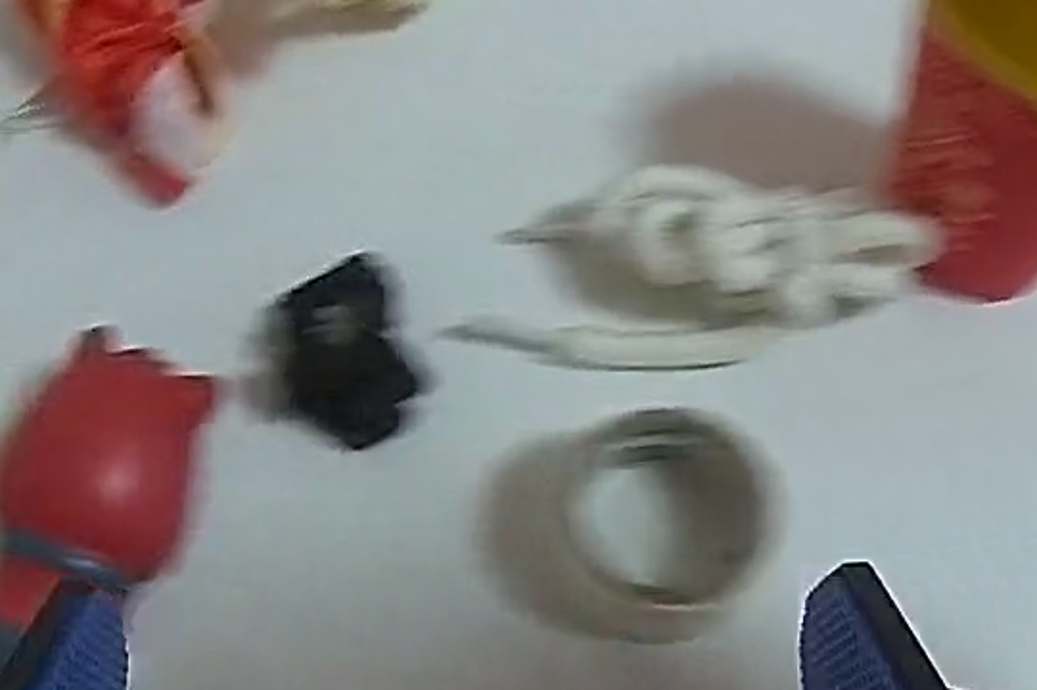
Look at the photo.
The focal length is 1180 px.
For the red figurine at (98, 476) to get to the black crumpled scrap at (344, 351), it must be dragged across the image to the right.
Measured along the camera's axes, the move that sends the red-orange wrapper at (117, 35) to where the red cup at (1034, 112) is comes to 21.3 centimeters to the right, 3.0 centimeters down and 6.7 centimeters back.
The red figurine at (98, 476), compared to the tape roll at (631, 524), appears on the left side in the image.
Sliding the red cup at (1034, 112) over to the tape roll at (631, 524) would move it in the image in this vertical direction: down.
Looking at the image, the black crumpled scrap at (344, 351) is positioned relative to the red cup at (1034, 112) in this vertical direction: down.
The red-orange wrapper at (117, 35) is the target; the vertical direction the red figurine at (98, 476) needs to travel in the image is up.
